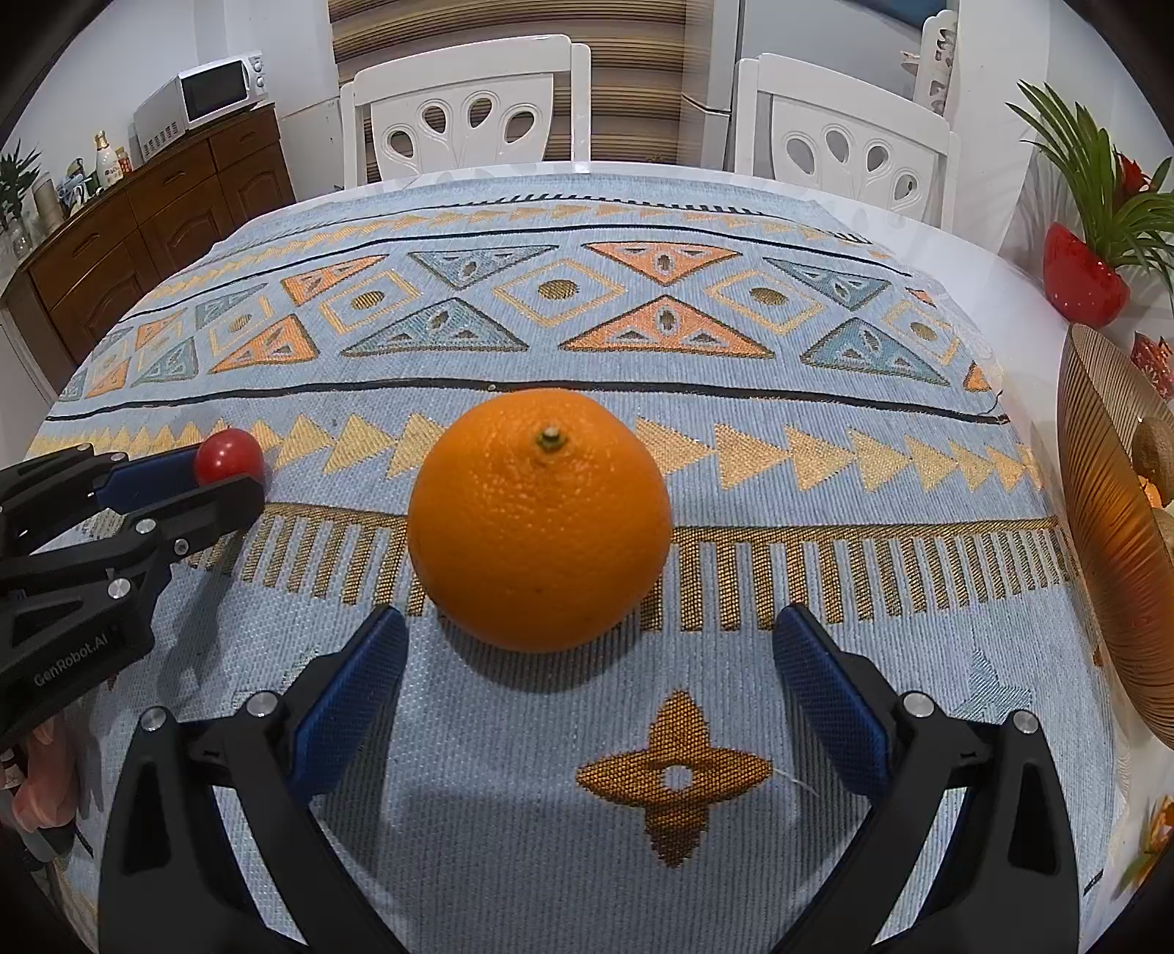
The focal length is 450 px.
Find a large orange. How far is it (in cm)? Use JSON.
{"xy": [538, 518], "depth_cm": 7.6}
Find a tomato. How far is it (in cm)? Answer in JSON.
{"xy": [227, 456], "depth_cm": 11.7}
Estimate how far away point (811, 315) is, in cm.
18.8
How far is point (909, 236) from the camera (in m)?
0.336
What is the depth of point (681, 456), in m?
0.143
